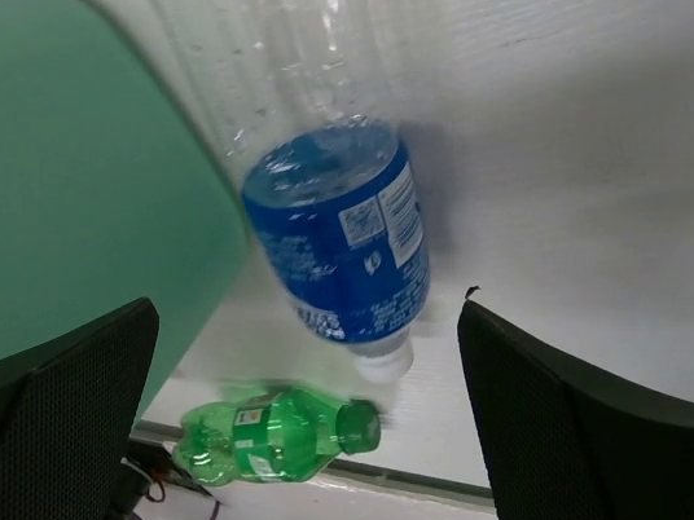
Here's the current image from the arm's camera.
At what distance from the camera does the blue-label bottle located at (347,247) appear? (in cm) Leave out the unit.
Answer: 17.4
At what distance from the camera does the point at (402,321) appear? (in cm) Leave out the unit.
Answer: 19.8
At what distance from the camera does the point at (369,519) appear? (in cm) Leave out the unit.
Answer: 46.2
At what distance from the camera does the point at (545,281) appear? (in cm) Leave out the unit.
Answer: 22.2
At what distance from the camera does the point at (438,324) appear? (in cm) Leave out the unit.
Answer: 26.7
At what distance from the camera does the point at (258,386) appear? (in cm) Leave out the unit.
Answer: 39.4
